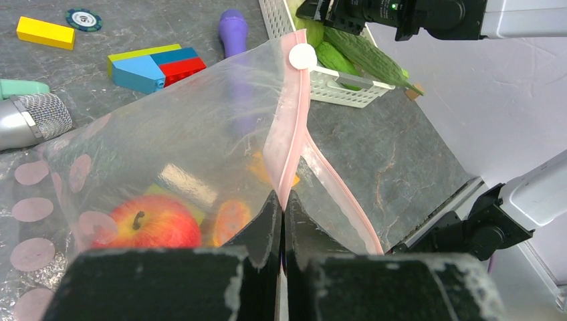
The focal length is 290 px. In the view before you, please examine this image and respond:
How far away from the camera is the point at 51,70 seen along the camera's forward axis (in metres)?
0.334

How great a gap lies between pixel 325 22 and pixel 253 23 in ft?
0.546

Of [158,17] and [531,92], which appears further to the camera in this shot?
[531,92]

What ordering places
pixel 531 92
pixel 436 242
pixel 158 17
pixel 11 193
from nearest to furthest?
pixel 11 193, pixel 158 17, pixel 436 242, pixel 531 92

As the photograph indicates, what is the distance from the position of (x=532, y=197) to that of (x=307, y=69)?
0.381m

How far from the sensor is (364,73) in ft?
1.865

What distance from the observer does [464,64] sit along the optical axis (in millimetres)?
661

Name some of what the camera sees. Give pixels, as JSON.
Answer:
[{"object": "red apple", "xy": [150, 224]}, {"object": "clear dotted zip-top bag", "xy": [167, 147]}]

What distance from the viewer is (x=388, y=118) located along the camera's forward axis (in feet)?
2.081

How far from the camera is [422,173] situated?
1.965ft

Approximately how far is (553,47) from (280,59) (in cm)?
65.9

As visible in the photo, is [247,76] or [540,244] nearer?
[247,76]

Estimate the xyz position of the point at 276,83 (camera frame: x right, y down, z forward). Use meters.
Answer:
(-0.007, -0.046, 0.172)

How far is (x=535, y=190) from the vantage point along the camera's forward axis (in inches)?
14.42

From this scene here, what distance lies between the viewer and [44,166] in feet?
0.920

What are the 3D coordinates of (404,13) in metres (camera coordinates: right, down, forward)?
(0.147, -0.188, 0.363)

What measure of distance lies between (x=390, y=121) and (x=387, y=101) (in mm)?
60

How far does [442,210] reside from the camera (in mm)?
569
